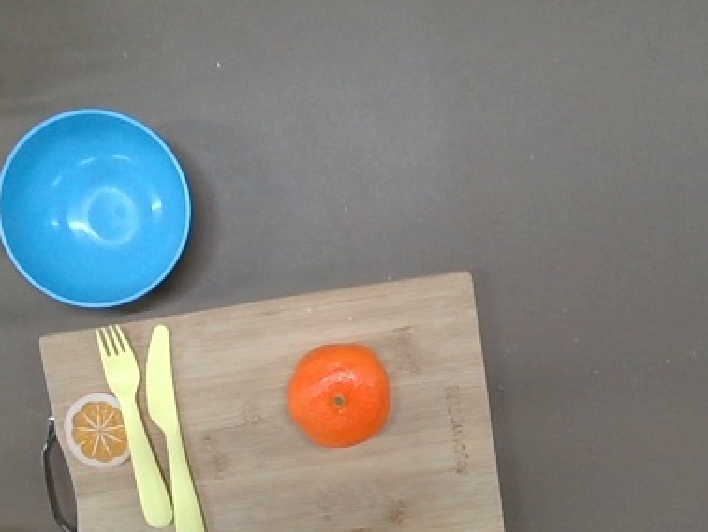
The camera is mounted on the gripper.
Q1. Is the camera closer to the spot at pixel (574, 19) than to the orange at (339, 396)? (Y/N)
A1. N.

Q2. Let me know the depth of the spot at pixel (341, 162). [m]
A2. Approx. 0.56 metres.

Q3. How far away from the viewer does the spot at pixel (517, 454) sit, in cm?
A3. Approx. 56 centimetres.

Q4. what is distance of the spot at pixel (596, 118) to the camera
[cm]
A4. Approx. 57 centimetres.

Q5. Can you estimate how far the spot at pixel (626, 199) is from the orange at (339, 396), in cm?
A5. Approx. 27 centimetres.

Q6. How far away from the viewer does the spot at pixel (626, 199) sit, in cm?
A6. Approx. 57 centimetres.

